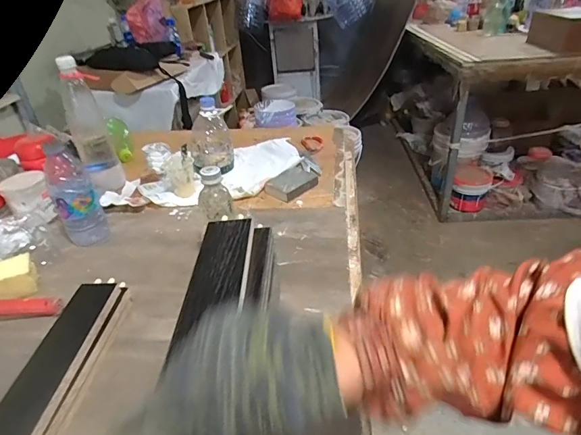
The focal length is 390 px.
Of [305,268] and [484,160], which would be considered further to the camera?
[484,160]

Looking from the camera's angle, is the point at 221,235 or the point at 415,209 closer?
the point at 221,235

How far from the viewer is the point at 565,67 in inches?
64.90

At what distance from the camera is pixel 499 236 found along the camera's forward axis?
1.848 metres

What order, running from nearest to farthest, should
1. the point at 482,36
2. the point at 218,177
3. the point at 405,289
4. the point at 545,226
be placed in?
the point at 405,289 < the point at 218,177 < the point at 545,226 < the point at 482,36

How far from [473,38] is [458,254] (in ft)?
3.776

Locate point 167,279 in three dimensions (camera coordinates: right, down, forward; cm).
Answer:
(-19.8, 10.1, 62.7)

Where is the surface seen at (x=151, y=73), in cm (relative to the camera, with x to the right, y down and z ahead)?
(-56.1, -58.0, 156.7)

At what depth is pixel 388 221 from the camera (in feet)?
7.017

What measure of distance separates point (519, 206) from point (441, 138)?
21.68 inches

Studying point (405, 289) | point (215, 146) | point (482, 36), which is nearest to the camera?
point (405, 289)

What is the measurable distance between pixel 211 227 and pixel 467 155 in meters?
1.942

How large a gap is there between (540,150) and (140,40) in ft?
7.317

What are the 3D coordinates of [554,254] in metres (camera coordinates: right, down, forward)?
(1.186, 0.166, 1.744)

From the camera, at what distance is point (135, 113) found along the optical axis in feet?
5.097

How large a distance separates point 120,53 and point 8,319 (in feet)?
4.241

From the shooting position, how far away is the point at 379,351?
24.0 centimetres

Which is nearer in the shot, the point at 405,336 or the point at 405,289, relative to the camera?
the point at 405,336

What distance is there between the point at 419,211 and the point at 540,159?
0.821 m

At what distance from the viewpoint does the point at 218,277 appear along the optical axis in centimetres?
39.0

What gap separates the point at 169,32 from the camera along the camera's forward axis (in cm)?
177.5

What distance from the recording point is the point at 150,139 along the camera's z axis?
103.3 centimetres

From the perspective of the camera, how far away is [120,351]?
20.05 inches
